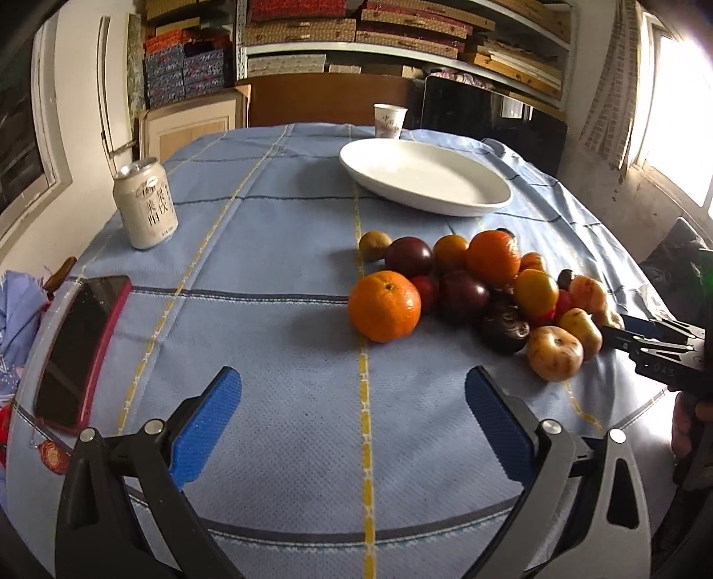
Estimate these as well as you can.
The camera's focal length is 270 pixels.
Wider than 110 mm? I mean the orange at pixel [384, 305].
Nope.
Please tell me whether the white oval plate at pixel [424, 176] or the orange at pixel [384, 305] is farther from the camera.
white oval plate
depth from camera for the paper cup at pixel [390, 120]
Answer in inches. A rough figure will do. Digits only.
20
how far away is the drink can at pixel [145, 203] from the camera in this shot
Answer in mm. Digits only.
207
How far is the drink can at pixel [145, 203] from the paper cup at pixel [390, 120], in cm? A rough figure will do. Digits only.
50
